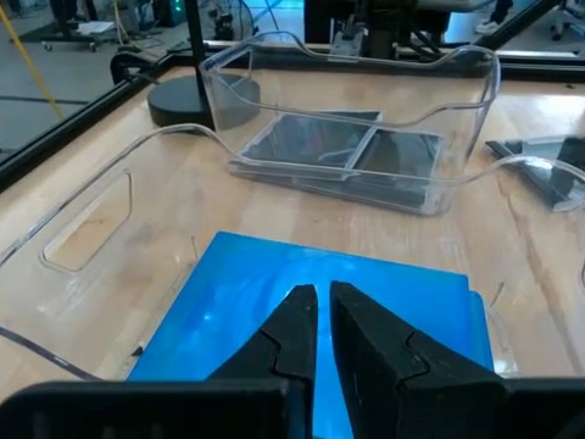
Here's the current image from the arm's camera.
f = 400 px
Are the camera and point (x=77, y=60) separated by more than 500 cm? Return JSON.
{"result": false}
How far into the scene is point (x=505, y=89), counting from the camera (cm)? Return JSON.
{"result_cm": 60.5}
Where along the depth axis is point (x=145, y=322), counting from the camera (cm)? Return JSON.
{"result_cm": 26.3}
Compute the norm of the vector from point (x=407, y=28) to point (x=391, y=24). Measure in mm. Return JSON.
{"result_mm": 32}
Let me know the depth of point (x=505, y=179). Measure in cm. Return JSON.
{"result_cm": 40.6}
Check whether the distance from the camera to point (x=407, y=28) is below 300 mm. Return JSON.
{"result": false}
